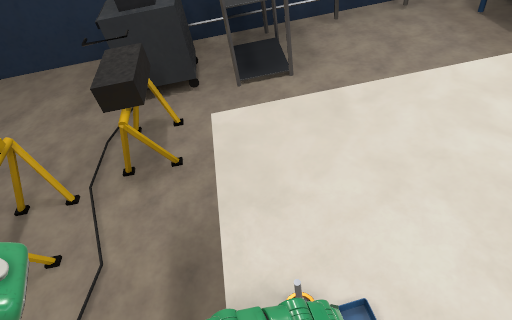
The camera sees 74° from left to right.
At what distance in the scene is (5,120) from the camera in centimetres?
401.7

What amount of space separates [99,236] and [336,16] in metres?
3.875

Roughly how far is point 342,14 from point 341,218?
412.1cm

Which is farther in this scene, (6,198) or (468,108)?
(6,198)

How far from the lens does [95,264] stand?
2.437 meters

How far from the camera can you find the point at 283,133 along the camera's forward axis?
185.6 centimetres

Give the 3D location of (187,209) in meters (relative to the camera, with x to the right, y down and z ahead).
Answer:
(-0.537, 0.388, 2.675)

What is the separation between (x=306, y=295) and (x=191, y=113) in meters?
2.709

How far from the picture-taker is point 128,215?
271.7 centimetres

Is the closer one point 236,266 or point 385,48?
point 236,266

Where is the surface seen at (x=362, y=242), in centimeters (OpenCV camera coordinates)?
(41.6, 32.2, 133.3)

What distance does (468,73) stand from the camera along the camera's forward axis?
78.77 inches

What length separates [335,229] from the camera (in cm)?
139.1

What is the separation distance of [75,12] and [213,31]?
176.7 centimetres

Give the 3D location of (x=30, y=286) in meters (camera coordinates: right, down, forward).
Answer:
(-1.577, 0.884, 2.385)

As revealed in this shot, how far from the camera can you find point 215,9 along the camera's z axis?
458.4 centimetres

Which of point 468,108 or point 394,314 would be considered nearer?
point 394,314

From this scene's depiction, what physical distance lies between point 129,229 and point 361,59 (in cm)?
300.5

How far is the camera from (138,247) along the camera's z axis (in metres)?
2.488

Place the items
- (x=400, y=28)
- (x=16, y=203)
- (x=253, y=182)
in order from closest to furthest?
1. (x=253, y=182)
2. (x=16, y=203)
3. (x=400, y=28)

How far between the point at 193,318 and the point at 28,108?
353.3 cm

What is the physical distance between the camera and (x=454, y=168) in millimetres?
1525

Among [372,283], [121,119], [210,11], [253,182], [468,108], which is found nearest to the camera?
[372,283]
